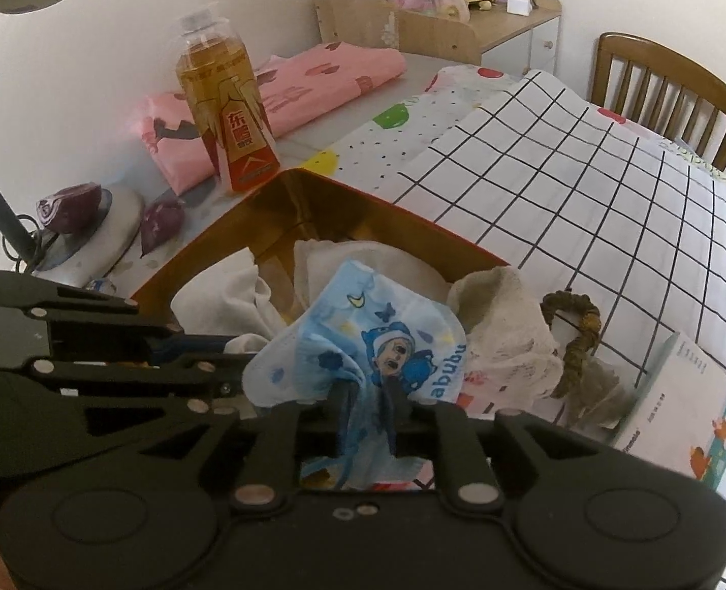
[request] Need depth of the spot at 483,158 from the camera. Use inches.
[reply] The camera is 13.2 inches from the spot at 483,158.
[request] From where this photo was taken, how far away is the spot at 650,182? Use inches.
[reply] It's about 11.8 inches away.
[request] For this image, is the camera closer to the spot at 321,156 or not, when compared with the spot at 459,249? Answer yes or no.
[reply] no
